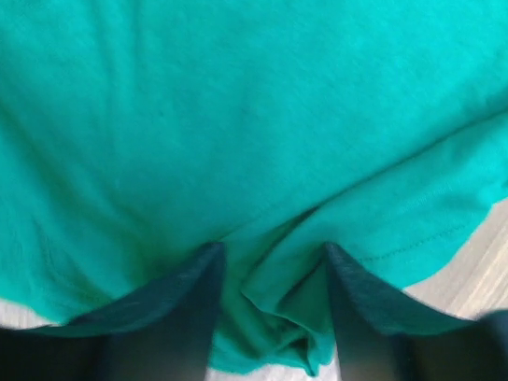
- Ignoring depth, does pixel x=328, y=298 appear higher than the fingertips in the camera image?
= no
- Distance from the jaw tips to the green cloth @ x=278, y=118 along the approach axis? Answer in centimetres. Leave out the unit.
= 3.4
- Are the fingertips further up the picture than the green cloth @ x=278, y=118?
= no
